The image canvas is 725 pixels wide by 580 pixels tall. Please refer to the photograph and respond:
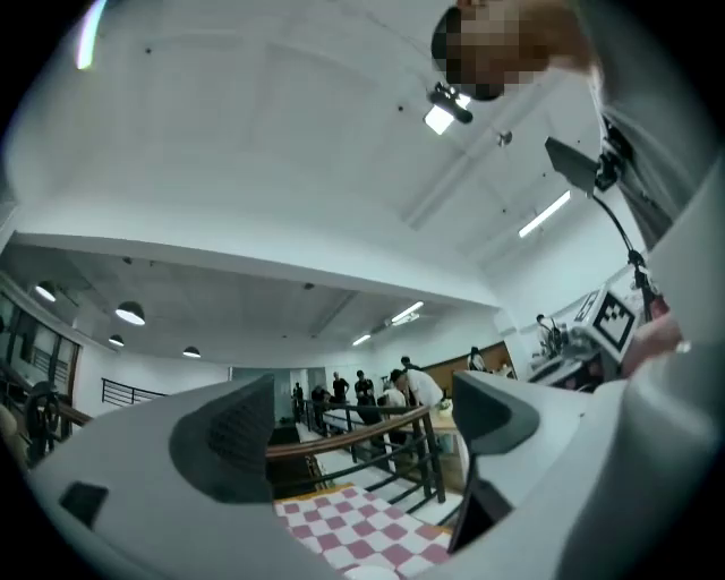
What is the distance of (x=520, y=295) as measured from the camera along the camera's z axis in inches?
126.78

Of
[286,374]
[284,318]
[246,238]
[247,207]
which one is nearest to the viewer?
[246,238]

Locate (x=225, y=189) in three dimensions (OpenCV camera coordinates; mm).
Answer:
(-1334, -992, 1239)

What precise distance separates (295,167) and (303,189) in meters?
0.48

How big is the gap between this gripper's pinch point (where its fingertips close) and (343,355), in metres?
7.07

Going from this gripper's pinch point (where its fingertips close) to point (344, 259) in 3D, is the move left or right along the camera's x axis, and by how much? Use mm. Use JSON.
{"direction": "left", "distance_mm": 181}

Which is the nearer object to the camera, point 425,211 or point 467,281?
point 425,211

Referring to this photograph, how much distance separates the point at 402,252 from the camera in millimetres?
2172

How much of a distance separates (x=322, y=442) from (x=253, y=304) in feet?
13.61

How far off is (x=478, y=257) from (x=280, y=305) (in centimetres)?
514.0

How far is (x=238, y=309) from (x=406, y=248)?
14.790 feet

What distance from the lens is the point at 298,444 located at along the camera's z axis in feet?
2.44

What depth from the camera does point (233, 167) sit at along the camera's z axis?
140.4 centimetres

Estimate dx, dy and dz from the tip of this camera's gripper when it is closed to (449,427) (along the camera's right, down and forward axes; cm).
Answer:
(75.0, 115.7, 108.1)

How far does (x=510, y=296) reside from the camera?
3421 millimetres

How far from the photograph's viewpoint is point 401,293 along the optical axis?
1.90 metres

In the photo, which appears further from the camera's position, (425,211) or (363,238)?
(425,211)

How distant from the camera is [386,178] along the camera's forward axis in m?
2.16

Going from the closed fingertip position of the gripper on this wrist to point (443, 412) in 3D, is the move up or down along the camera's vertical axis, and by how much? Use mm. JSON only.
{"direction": "down", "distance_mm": 1278}

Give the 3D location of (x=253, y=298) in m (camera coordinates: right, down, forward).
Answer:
(-2.707, 0.159, 3.757)

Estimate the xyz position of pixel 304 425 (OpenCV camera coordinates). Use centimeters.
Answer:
(-190.3, 425.9, 446.9)

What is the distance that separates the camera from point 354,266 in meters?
1.55

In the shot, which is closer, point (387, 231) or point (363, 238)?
point (363, 238)

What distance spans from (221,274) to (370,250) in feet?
10.40

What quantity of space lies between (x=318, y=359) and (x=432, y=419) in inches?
211.36

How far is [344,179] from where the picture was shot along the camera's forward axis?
6.900 feet

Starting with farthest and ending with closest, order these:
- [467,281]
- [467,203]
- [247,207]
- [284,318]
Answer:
[284,318] → [467,281] → [467,203] → [247,207]
